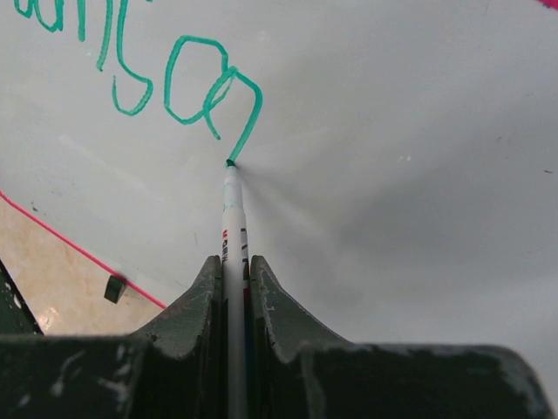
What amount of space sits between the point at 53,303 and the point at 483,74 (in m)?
0.391

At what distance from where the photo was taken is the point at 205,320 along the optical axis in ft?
0.261

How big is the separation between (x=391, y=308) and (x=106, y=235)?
0.216 metres

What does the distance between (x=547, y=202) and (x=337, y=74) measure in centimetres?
8.6

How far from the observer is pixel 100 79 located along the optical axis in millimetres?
191

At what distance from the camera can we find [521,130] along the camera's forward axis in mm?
127

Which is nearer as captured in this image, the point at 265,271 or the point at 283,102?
the point at 265,271

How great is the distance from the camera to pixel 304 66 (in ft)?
0.466

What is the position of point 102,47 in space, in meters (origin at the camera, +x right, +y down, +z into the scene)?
(-0.087, -0.080, 0.179)

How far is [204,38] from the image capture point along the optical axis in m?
0.154

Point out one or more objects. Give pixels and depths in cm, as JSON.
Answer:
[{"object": "white marker", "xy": [233, 227], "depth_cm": 15.2}, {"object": "board", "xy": [421, 192], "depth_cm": 15.5}]

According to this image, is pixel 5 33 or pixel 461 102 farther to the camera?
pixel 5 33

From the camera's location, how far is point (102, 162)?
232 mm

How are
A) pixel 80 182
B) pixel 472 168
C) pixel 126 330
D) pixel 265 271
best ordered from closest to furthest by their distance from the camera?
pixel 265 271 < pixel 472 168 < pixel 80 182 < pixel 126 330

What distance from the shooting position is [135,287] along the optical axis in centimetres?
31.9

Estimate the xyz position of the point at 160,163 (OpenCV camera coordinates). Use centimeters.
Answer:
(-6.8, -2.6, 21.1)

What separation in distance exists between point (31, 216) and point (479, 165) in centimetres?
35.0

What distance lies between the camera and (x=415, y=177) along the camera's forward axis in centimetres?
15.2
